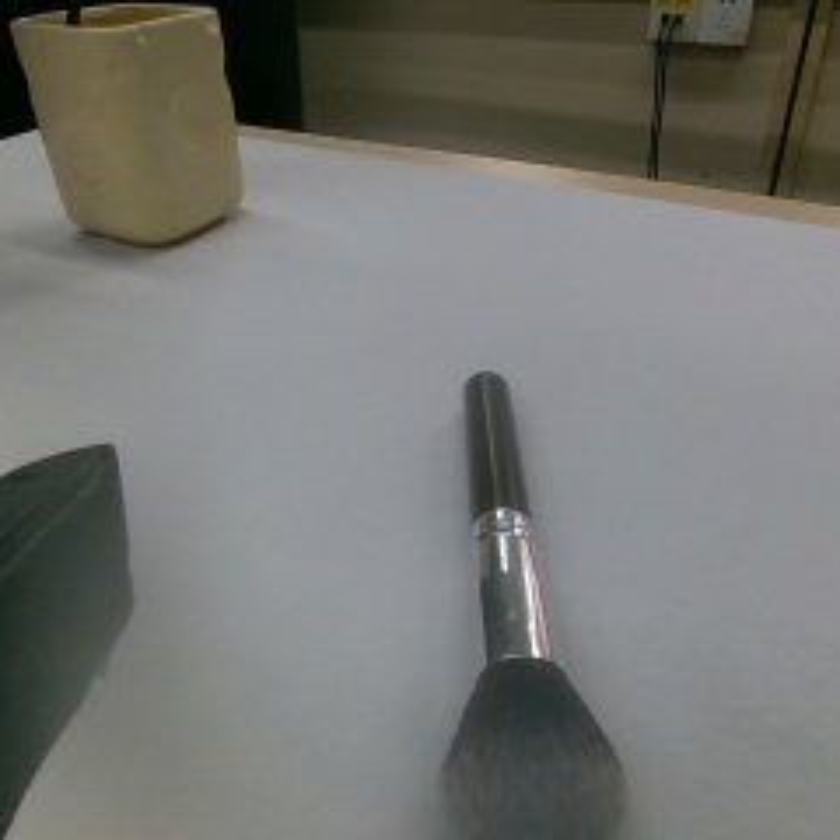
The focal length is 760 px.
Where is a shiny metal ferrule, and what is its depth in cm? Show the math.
Pixel: (516, 638)
Edge pixels: (481, 590), (537, 582)
Size in pixels = √((537 - 481)² + (590 - 582)²) = 57 px
True size ≈ 1.4 cm
Distance from the camera = focal length · true size / size in pixels = 760 · 1.4 / 57 = 18.7 cm
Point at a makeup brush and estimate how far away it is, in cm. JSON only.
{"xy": [533, 771], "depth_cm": 14.1}
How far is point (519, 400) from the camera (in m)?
0.277
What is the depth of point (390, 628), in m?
0.195
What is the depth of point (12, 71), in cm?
94.8
